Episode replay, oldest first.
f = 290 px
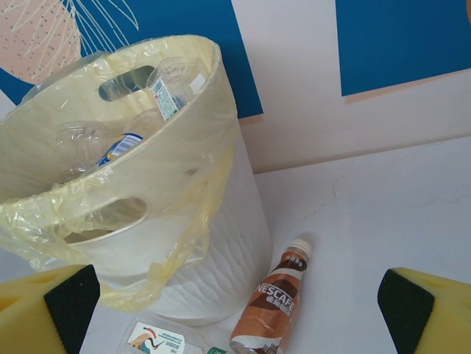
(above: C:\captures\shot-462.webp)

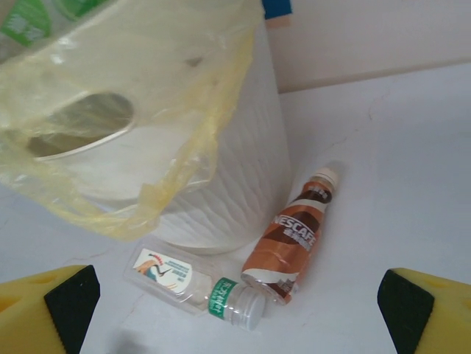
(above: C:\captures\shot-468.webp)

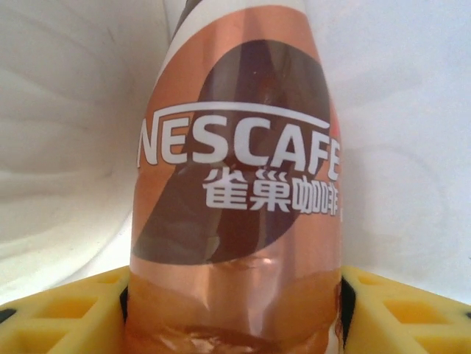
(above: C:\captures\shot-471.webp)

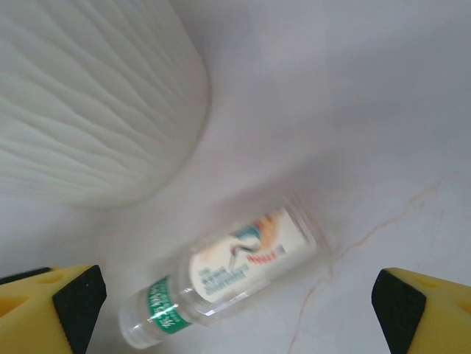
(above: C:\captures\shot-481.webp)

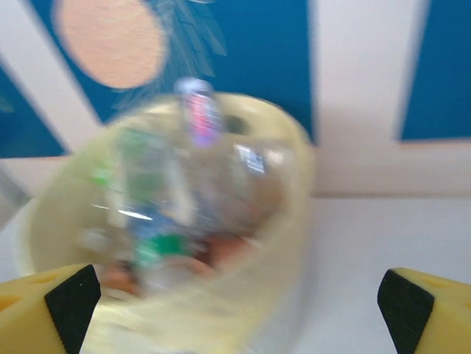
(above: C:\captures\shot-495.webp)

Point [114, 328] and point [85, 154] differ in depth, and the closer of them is point [114, 328].
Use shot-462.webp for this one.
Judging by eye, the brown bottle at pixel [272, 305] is 13 inches from the camera.
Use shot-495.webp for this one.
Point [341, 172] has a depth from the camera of 21 inches.
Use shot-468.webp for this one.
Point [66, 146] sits 6 inches from the camera.
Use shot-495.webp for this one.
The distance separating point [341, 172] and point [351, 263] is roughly 6 inches.
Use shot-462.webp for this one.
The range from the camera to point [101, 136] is 16 inches.
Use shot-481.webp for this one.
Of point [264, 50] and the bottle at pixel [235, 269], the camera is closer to the bottle at pixel [235, 269].
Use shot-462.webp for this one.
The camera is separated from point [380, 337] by 13 inches.
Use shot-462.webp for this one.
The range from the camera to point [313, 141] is 20 inches.
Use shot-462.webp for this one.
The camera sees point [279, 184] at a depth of 21 inches.
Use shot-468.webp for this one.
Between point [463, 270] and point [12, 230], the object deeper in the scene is point [12, 230].
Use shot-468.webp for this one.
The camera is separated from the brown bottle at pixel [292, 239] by 11 inches.
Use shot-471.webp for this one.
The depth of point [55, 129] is 3 inches.
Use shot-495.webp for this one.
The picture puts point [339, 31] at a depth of 15 inches.
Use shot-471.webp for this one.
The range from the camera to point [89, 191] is 4 inches.
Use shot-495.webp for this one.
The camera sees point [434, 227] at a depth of 19 inches.
